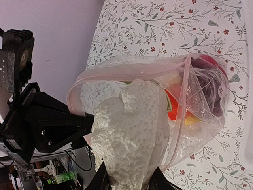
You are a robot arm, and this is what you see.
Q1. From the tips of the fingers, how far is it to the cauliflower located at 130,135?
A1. 3.3 cm

